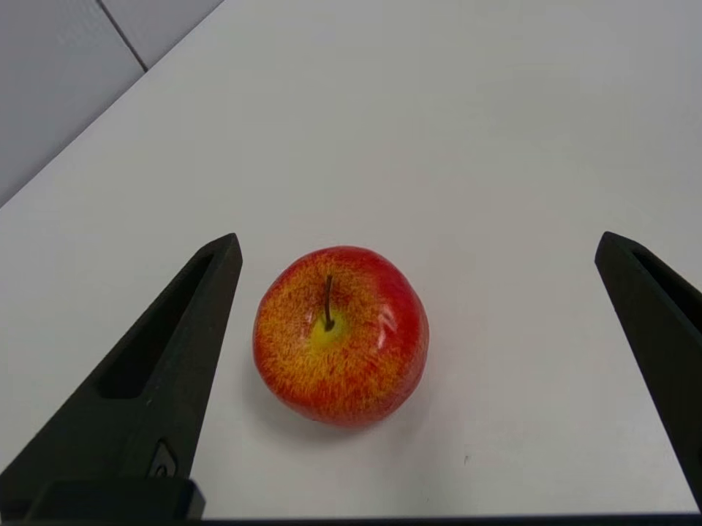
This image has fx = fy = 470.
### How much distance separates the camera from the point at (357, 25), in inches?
15.5 in, roughly.

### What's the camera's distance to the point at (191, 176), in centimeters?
That's 34.6 cm.

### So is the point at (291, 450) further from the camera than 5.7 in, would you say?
Yes.

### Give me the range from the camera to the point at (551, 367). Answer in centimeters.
I'd say 22.6 cm.

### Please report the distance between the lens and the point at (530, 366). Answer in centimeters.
Around 22.9 cm.

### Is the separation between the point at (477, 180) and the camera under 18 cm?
No.

